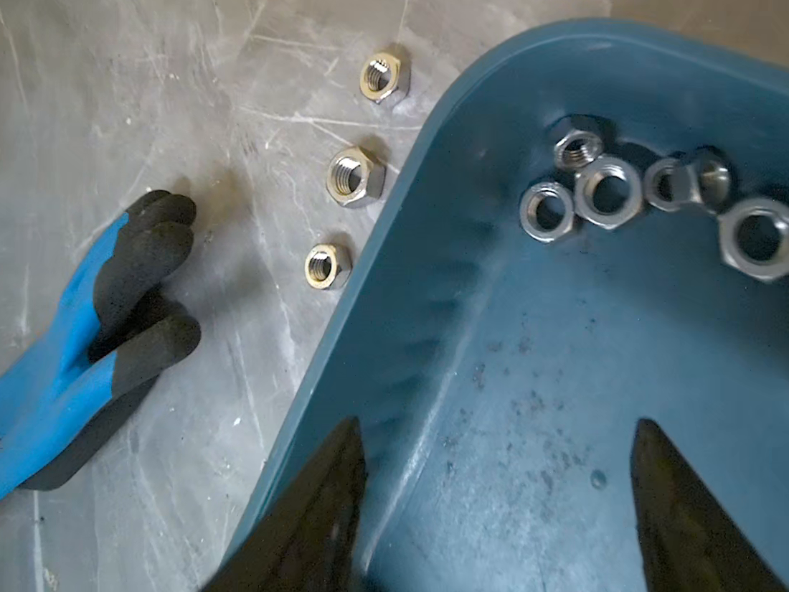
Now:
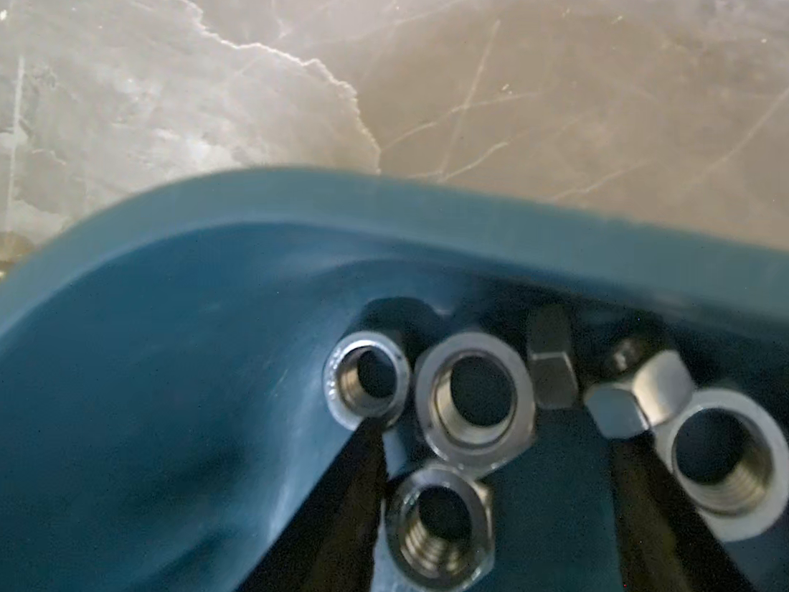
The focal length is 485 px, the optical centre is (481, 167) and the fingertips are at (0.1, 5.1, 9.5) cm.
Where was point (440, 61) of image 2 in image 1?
out of view
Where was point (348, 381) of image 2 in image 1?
[574, 158]
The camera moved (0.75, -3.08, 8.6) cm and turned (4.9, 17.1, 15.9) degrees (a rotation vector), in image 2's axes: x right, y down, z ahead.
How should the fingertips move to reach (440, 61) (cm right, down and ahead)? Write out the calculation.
Match in image 1: out of view, so can't triangulate
Estimated depth ≈ 12.1 cm
Right of the camera = (x - centre x) × depth / focal length = (440 - 481) × 12.1 / 485 = -1.0 cm
Down from the camera = (y - centre y) × depth / focal length = (61 - 167) × 12.1 / 485 = -2.6 cm
From the fingertips = (right, down, depth) - fingertips = (-1.0, -2.6, 12.1) - (0.1, 5.1, 9.5) = (-1.1, -7.7, 2.6) cm
Between the fingers? no
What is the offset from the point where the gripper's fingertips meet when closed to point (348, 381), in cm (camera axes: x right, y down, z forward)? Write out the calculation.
Match in image 1: (574, 158)
Lens distortion: small, but non-square pixels can throw off triangulation
Estimated depth ≈ 9.8 cm
Right of the camera ≈ -2.7 cm
Down from the camera ≈ 4.1 cm
From the fingertips = (right, down, depth) - fingertips = (-2.7, 4.1, 9.8) - (0.1, 5.1, 9.5) = (-2.8, -1.0, 0.3) cm
Between the fingers? maybe
